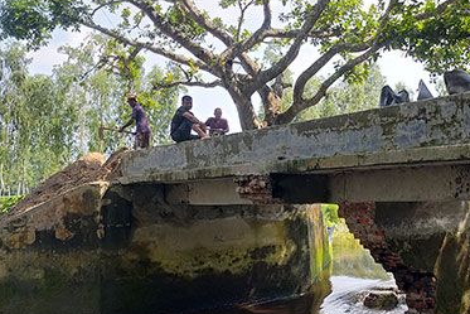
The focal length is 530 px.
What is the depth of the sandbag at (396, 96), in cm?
638.7
